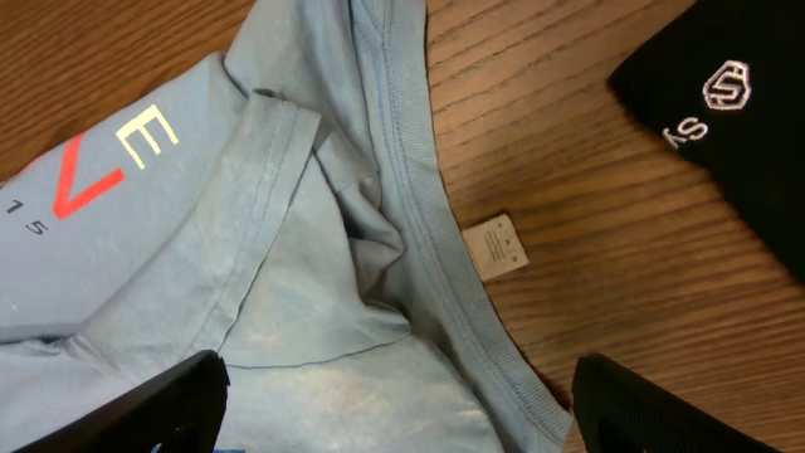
(1) Sweeping right in the camera image, does the gripper travel toward or away from the white logo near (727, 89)?
Solution: toward
(2) To push the white logo toward the small white tag near (498, 256), which side of the white logo does my hand go on, right or left, from the camera's view?
Solution: right
